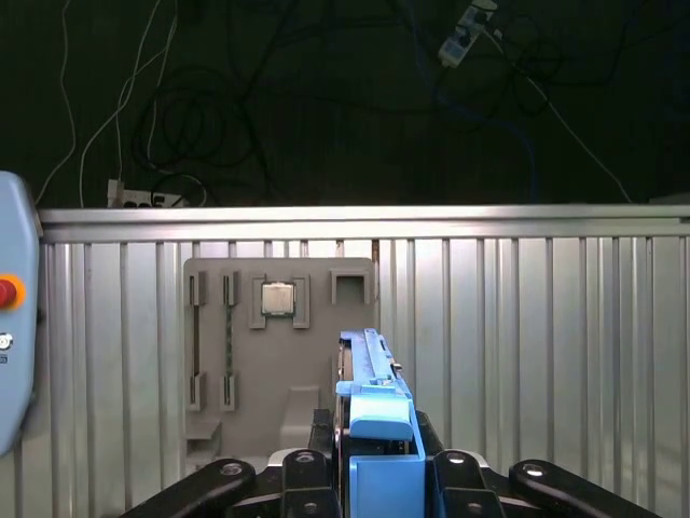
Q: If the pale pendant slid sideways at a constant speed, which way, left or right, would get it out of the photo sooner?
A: left
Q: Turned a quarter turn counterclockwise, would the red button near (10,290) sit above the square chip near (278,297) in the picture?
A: no
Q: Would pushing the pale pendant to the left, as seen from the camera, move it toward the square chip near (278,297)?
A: no
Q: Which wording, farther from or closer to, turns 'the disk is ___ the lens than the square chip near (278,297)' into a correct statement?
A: closer to
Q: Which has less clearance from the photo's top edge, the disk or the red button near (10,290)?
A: the red button
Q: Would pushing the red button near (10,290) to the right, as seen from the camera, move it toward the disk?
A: yes
